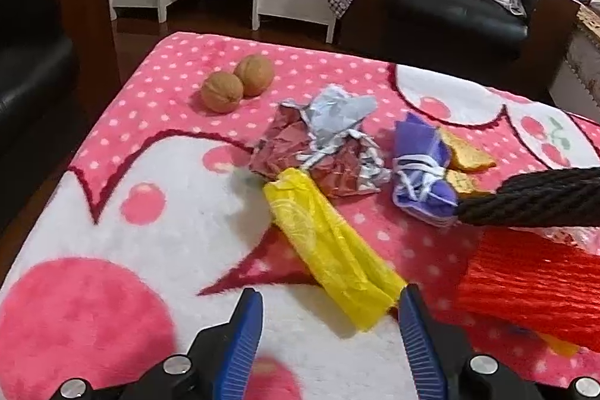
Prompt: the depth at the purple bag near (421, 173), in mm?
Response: Roughly 233 mm

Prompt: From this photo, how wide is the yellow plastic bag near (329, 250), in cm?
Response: Roughly 3.0 cm

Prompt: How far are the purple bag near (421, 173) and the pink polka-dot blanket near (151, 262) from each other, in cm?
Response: Roughly 17.4 cm

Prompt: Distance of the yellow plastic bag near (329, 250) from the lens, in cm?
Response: Roughly 17.9 cm

